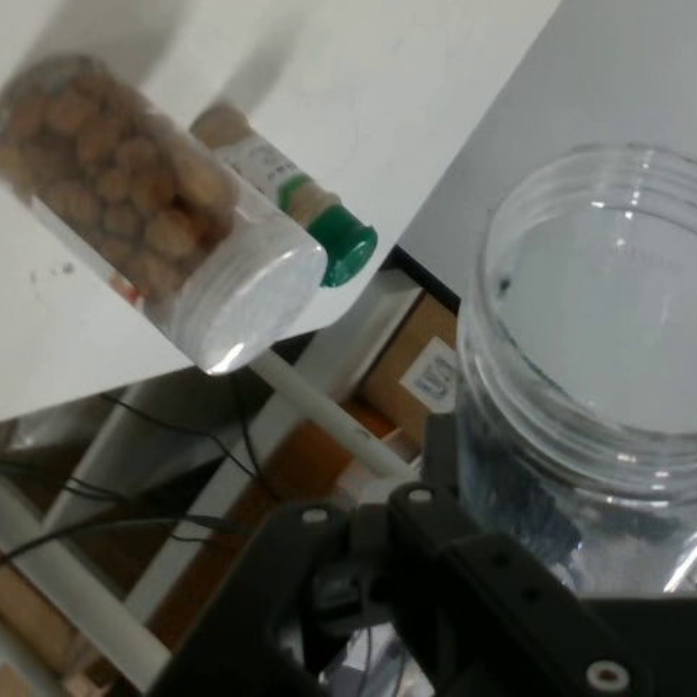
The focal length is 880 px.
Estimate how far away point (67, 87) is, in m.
0.324
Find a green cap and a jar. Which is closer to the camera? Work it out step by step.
Green cap: at (350, 240), depth ≈ 41.5 cm
Jar: at (188, 243), depth ≈ 30.9 cm
Depths: 30.9 < 41.5
Answer: jar
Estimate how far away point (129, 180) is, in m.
0.314
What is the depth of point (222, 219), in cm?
31.3
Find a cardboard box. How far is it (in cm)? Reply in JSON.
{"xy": [411, 384], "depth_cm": 137.7}
